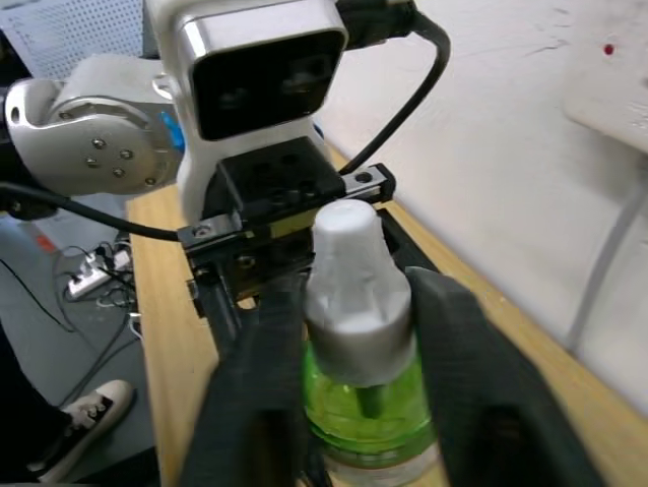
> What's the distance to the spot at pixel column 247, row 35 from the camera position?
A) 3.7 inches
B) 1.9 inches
A) 3.7 inches
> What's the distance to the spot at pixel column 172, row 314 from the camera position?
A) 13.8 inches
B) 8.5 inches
A) 13.8 inches
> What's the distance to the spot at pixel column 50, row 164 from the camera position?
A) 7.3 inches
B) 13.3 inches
A) 7.3 inches
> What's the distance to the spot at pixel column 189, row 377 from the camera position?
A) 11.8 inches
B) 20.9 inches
A) 11.8 inches
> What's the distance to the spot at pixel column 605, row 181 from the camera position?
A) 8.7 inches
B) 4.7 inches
A) 8.7 inches
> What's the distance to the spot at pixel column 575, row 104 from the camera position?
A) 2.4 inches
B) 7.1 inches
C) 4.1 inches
B) 7.1 inches
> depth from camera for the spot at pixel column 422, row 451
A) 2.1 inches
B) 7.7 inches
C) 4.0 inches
C) 4.0 inches
